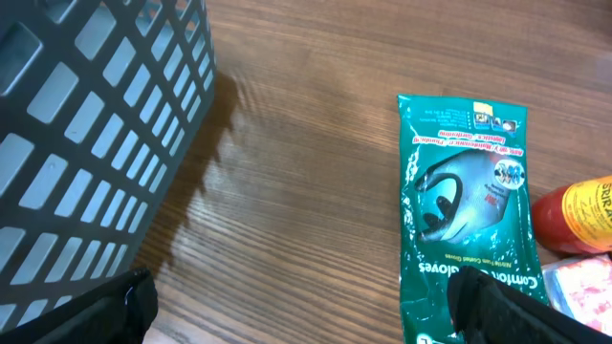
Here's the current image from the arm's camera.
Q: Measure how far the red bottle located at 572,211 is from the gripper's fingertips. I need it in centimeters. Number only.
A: 28.1
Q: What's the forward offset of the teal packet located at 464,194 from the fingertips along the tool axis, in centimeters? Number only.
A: 19.1
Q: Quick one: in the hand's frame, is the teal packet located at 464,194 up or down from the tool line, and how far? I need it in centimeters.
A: 7.9 down
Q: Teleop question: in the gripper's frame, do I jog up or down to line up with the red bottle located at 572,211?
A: down
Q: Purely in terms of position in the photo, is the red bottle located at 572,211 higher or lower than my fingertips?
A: higher
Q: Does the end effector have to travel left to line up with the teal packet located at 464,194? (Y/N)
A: N
